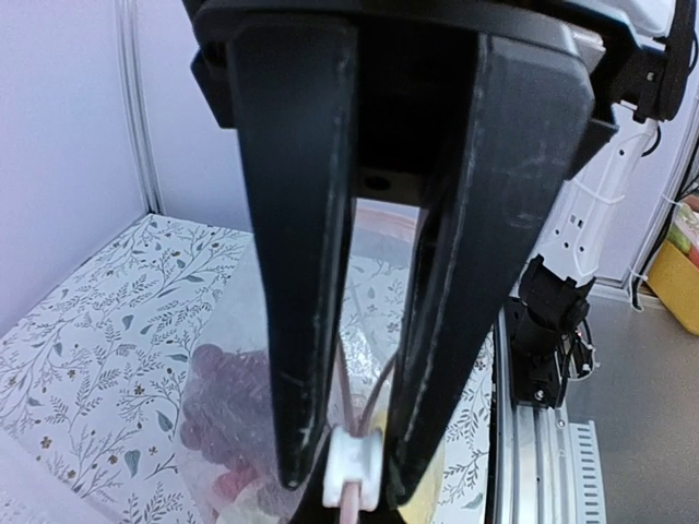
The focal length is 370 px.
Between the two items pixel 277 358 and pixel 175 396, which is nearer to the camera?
pixel 277 358

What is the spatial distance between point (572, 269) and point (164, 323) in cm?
52.1

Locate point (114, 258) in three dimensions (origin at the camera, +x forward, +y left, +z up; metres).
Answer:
(0.597, 0.429, -0.002)

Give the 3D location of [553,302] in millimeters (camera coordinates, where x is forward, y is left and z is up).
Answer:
(373, -232, -51)

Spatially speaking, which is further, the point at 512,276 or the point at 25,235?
the point at 25,235

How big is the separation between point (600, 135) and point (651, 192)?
0.640 metres

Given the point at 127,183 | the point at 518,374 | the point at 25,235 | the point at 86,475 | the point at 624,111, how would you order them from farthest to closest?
1. the point at 127,183
2. the point at 25,235
3. the point at 518,374
4. the point at 86,475
5. the point at 624,111

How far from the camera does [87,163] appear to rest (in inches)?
22.33

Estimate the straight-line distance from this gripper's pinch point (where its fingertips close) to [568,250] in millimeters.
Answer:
346

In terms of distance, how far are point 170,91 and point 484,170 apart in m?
0.742

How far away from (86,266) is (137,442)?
390mm

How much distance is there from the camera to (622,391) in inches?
15.66

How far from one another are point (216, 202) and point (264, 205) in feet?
2.405

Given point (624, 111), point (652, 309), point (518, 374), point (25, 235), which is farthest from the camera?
point (652, 309)

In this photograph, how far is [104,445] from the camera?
0.317 metres

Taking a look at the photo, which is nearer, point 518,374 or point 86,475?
point 86,475

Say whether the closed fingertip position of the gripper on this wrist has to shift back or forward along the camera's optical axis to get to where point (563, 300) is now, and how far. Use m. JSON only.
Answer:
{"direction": "forward", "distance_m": 0.269}

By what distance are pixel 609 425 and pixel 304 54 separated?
521 mm

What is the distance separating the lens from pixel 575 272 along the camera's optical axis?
34.2cm

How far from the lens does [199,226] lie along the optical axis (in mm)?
695

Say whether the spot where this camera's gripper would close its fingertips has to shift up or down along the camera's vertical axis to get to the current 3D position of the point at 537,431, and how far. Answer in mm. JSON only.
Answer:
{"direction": "down", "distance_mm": 152}

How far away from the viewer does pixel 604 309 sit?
1.763 ft

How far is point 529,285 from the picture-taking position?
1.299 feet

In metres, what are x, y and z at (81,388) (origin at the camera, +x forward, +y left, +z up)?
(0.372, 0.337, -0.167)

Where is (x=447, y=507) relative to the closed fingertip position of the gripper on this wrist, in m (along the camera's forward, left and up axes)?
(0.205, -0.098, -0.192)

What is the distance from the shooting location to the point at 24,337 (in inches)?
16.46

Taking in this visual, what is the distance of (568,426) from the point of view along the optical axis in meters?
0.364
